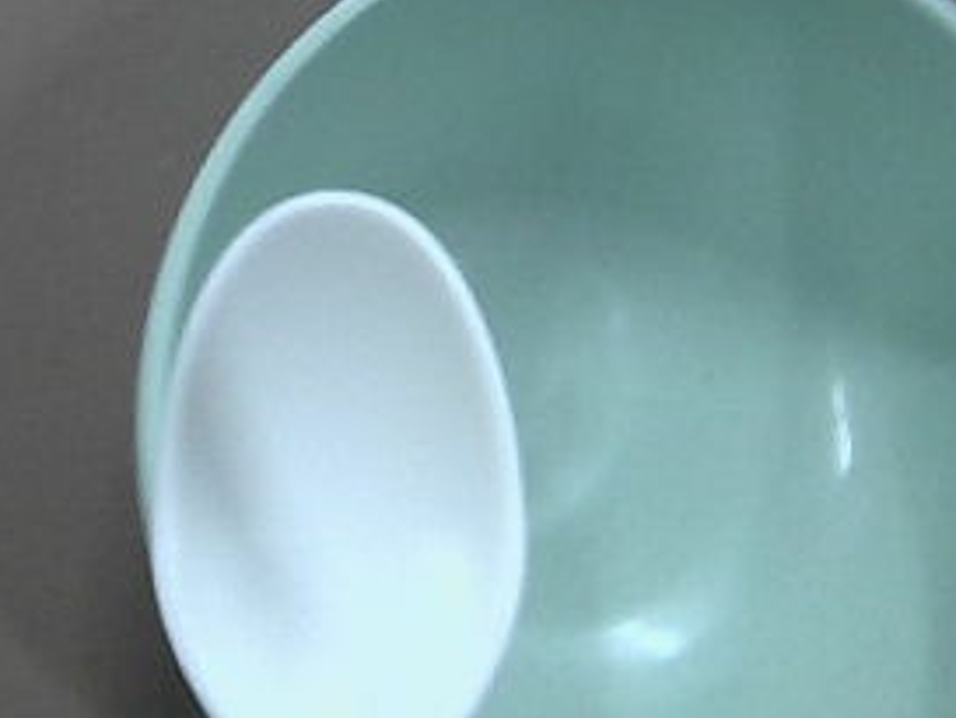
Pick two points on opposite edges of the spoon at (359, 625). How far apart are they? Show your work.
Actual span ≈ 3.4 cm
Opposite edges: (166, 625), (509, 625)
Span in the image = 509 - 166 = 343 px
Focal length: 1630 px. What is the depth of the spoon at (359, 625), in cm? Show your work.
Distance from the camera = focal length × actual span / span in the image = 1630 × 3.4 / 343 = 16.2 cm
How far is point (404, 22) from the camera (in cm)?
22.6
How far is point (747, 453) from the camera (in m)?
0.257
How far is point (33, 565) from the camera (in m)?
0.257
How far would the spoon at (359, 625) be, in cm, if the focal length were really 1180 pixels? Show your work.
Distance from the camera = focal length × actual span / span in the image = 1180 × 3.4 / 343 = 11.7 cm
